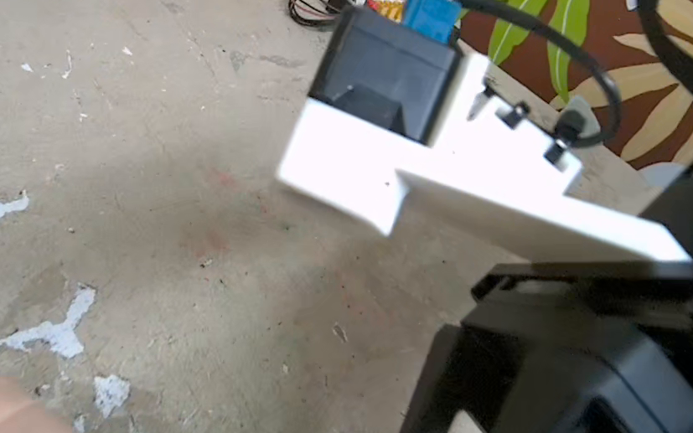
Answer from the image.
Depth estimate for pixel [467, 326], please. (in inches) 6.8 in.
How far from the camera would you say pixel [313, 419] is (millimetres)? 237 mm.
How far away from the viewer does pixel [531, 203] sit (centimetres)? 13.4 cm.
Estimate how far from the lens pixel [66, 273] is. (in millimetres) 225 mm.
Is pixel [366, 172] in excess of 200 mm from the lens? No.
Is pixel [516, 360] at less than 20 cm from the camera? Yes.
